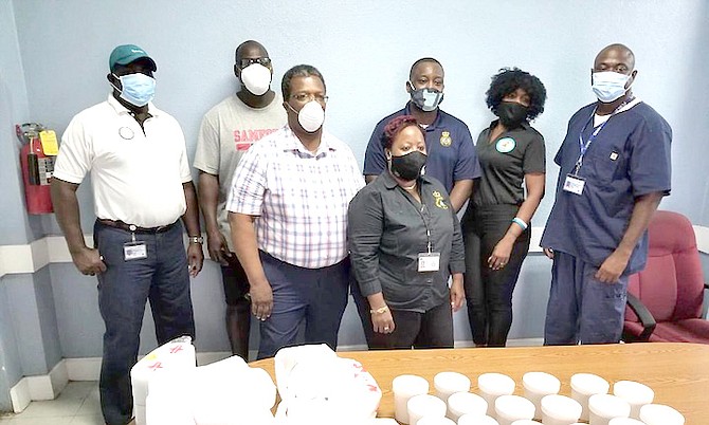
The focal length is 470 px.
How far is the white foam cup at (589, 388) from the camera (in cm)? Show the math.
Edges: (586, 373), (586, 419)
Actual size ≈ 10.9 cm
Size in the image = 419 − 373 = 46 px
Distance = focal length × actual size ÷ size in the image = 470 × 10.9 ÷ 46 = 111.4 cm
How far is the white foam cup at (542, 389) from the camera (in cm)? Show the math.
Edges: (539, 371), (539, 418)
Actual size ≈ 10.7 cm
Size in the image = 418 − 371 = 47 px
Distance = focal length × actual size ÷ size in the image = 470 × 10.7 ÷ 47 = 107.0 cm
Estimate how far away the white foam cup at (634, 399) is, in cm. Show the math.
Edges: (617, 381), (644, 405)
Actual size ≈ 8.1 cm
Size in the image = √((644 − 617)² + (405 − 381)²) = 36 px
Distance = focal length × actual size ÷ size in the image = 470 × 8.1 ÷ 36 = 105.8 cm
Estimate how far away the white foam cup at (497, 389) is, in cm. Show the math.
Edges: (494, 372), (494, 416)
Actual size ≈ 10.2 cm
Size in the image = 416 − 372 = 44 px
Distance = focal length × actual size ÷ size in the image = 470 × 10.2 ÷ 44 = 109.0 cm
